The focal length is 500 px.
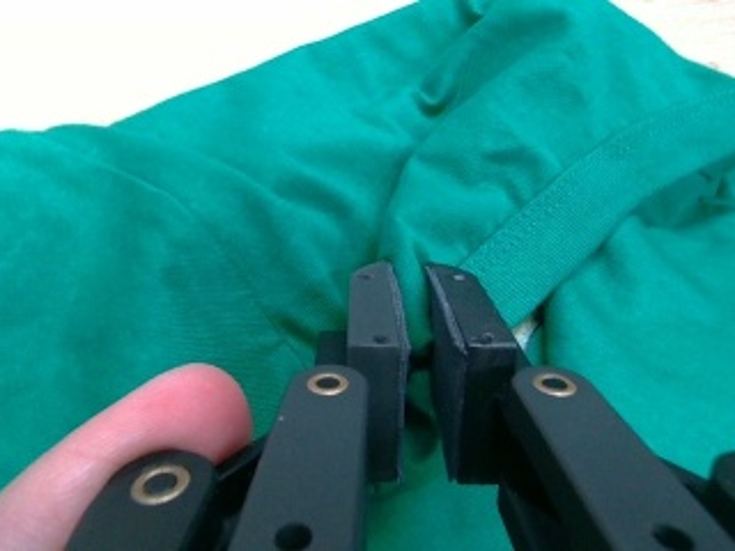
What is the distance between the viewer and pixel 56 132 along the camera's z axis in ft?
0.354

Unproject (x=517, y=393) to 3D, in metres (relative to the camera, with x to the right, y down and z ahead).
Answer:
(0.020, 0.016, 0.066)

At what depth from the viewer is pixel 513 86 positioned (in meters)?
0.151

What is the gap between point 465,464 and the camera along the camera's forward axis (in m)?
0.076

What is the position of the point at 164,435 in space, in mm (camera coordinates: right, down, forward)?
(-25, 20, 62)

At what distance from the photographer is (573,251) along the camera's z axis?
0.423ft

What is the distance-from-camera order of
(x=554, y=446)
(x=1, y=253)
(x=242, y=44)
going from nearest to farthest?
(x=554, y=446) < (x=1, y=253) < (x=242, y=44)

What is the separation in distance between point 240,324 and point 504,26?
5.30 inches

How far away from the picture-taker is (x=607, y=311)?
0.433 ft

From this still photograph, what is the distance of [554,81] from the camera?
0.152m

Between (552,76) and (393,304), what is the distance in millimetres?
106

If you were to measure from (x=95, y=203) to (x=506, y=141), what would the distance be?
0.344 ft

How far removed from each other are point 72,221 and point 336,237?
2.15 inches

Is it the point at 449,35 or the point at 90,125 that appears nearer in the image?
the point at 90,125

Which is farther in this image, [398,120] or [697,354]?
[398,120]

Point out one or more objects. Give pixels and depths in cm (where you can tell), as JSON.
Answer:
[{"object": "ribbed collar band", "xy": [577, 200]}, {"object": "green fabric", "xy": [111, 230], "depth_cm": 9.7}]

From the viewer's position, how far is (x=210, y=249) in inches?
4.03

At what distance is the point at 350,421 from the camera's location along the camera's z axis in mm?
62
